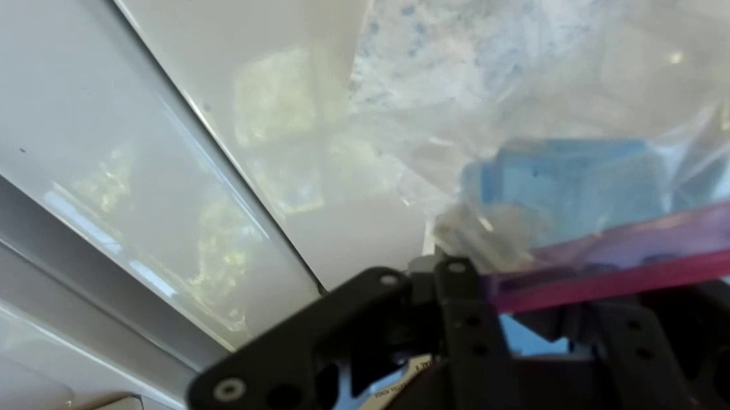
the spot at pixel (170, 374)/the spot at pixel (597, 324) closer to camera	the spot at pixel (597, 324)
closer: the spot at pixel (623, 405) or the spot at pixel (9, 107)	the spot at pixel (623, 405)
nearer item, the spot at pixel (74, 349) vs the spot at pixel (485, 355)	the spot at pixel (485, 355)
